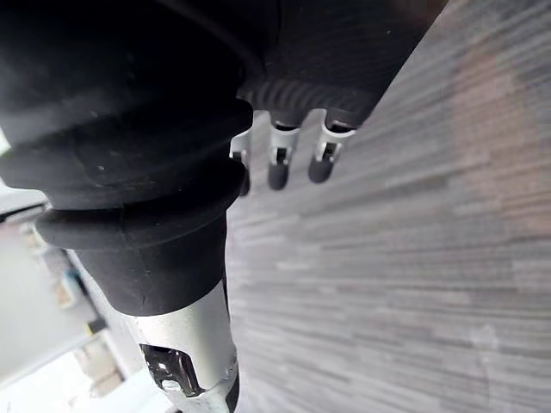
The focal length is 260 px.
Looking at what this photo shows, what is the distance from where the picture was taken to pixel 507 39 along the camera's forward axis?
1.184 ft

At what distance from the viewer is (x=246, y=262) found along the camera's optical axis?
1.067 metres

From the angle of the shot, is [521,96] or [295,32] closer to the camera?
[295,32]

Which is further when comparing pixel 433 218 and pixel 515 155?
pixel 433 218

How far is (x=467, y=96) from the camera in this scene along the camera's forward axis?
1.371 ft

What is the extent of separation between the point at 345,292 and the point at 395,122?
485mm

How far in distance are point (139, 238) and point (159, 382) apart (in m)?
0.046

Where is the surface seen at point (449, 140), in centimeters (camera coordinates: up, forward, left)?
(13.0, 45.7, -31.4)

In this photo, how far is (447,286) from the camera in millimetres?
562

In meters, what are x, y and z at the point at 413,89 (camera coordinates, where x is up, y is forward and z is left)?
(0.222, 0.463, -0.253)

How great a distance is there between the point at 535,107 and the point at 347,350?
2.568 ft

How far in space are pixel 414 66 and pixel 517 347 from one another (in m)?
0.581

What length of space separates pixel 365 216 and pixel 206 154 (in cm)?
62.0

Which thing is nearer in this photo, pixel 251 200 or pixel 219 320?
pixel 219 320

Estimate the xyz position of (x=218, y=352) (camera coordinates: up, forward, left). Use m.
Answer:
(-0.041, 0.077, 0.016)

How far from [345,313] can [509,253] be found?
1.479 feet

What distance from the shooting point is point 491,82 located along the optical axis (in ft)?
1.284

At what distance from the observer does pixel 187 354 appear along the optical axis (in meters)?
0.070

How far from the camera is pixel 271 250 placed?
3.023ft

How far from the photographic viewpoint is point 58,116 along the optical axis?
0.144 feet

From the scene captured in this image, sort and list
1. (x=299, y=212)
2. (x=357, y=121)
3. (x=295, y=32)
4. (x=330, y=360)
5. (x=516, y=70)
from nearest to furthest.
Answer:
1. (x=295, y=32)
2. (x=357, y=121)
3. (x=516, y=70)
4. (x=299, y=212)
5. (x=330, y=360)

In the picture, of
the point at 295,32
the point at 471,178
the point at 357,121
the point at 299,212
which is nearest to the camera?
the point at 295,32

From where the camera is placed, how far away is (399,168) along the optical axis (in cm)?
53.3
